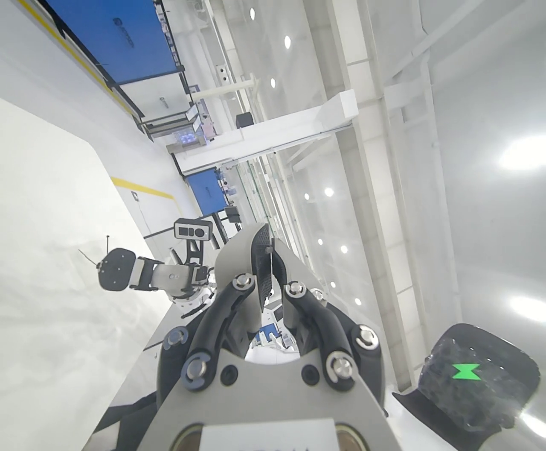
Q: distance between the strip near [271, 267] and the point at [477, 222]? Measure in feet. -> around 9.5 feet
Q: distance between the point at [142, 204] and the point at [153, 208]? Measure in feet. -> around 0.7 feet
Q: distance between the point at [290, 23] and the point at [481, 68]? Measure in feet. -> around 9.6 feet
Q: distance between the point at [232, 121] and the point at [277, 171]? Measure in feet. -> around 5.4 feet
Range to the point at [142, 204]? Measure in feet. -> around 6.6 feet
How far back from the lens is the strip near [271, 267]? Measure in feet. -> around 0.4 feet
